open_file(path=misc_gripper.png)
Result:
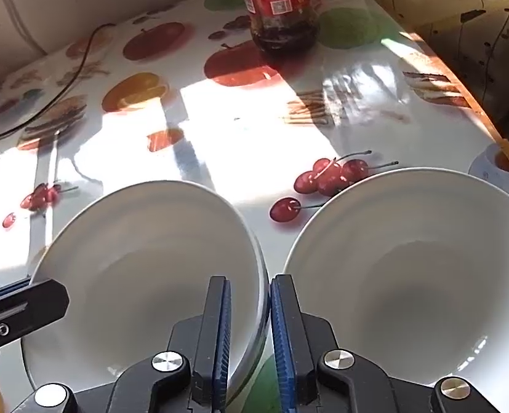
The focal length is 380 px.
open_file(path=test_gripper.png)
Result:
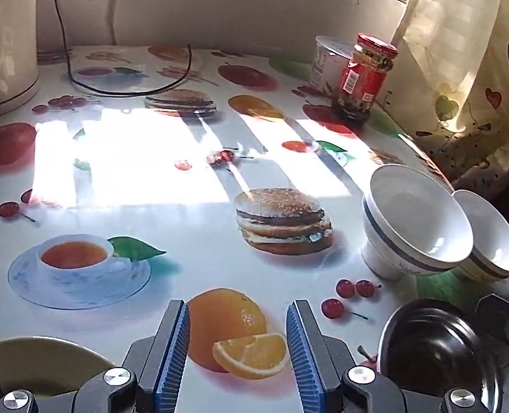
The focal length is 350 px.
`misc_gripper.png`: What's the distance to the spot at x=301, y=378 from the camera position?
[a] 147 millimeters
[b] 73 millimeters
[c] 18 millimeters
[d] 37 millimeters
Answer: [b] 73 millimeters
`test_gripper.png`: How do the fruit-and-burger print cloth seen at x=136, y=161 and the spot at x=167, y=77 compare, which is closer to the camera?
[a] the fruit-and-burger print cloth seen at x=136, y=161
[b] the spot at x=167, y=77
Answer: [a] the fruit-and-burger print cloth seen at x=136, y=161
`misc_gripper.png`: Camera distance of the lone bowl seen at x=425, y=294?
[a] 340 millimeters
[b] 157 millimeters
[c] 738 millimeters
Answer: [b] 157 millimeters
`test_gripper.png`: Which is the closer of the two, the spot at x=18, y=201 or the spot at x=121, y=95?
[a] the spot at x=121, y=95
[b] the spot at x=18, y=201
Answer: [b] the spot at x=18, y=201
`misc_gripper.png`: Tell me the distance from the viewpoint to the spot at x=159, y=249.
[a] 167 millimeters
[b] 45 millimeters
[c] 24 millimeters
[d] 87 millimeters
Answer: [a] 167 millimeters
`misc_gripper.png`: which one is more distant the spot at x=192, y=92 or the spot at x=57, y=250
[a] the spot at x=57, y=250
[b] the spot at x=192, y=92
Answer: [b] the spot at x=192, y=92
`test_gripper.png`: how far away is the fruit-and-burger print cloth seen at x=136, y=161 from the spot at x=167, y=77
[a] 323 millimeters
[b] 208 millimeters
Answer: [b] 208 millimeters
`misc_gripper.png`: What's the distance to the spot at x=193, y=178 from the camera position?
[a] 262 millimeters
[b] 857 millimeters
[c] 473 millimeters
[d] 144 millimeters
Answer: [a] 262 millimeters
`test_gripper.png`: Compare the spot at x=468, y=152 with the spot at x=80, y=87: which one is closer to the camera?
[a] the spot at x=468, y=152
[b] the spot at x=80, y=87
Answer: [b] the spot at x=80, y=87
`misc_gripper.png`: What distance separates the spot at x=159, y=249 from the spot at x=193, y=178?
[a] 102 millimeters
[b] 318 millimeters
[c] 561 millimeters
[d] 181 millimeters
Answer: [a] 102 millimeters
